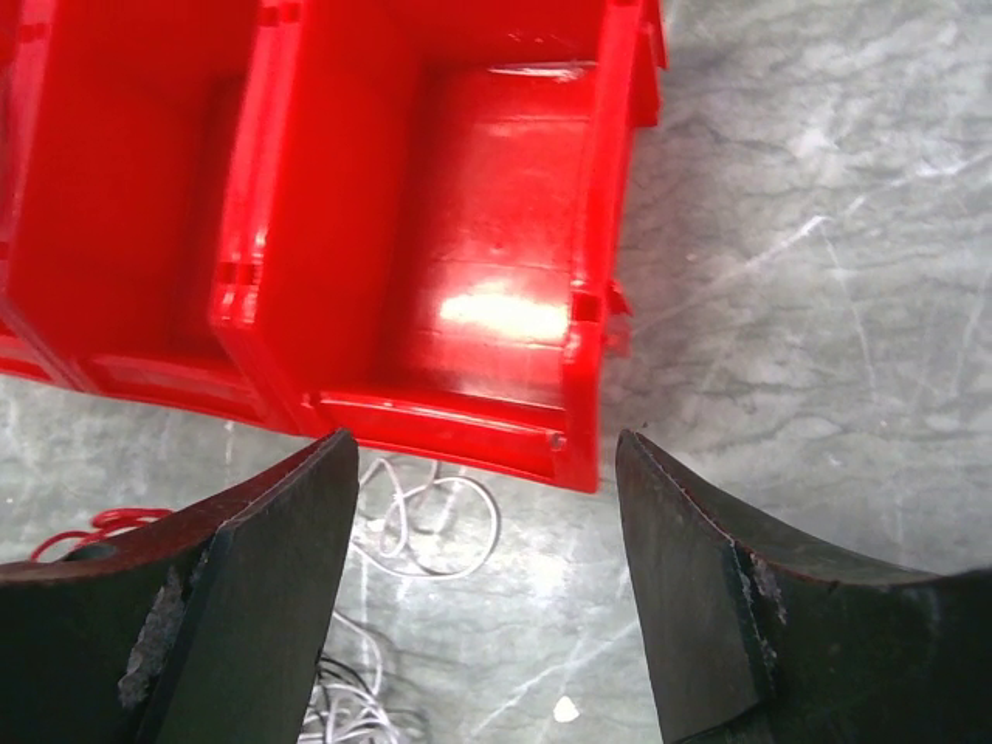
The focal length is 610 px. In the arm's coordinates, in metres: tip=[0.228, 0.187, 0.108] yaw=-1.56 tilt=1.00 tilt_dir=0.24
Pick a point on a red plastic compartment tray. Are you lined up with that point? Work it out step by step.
Red plastic compartment tray: at (312, 217)
Spot straight below the gripper: (548, 439)
Offset right in the image ≈ -0.081 m
Offset up in the image ≈ 0.078 m
Image right, in the arm's axes = (cos(yaw), sin(yaw)) = (cos(-1.56), sin(-1.56)) = (0.011, -1.000)
Image up, in the arm's axes = (-sin(yaw), cos(yaw)) = (1.000, 0.011)
Move = offset right * image right + offset up * image up = -0.081 * (0.011, -1.000) + 0.078 * (1.000, 0.011) = (0.077, 0.082) m
Goal = tip + move = (0.228, 0.187) + (0.077, 0.082) = (0.305, 0.269) m
Distance to move = sqrt(0.077^2 + 0.082^2) = 0.112 m
Lined up (within 0.02 m)? 0.112 >= 0.02, so no
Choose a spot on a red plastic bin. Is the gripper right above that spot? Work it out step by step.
Red plastic bin: at (431, 148)
Spot straight below the gripper: (548, 439)
Offset right in the image ≈ -0.065 m
Offset up in the image ≈ 0.126 m
Image right, in the arm's axes = (cos(yaw), sin(yaw)) = (cos(-1.56), sin(-1.56)) = (0.011, -1.000)
Image up, in the arm's axes = (-sin(yaw), cos(yaw)) = (1.000, 0.011)
Move = offset right * image right + offset up * image up = -0.065 * (0.011, -1.000) + 0.126 * (1.000, 0.011) = (0.125, 0.066) m
Goal = tip + move = (0.228, 0.187) + (0.125, 0.066) = (0.353, 0.253) m
Distance to move = sqrt(0.125^2 + 0.066^2) = 0.141 m
Lined up (within 0.02 m)? 0.141 >= 0.02, so no
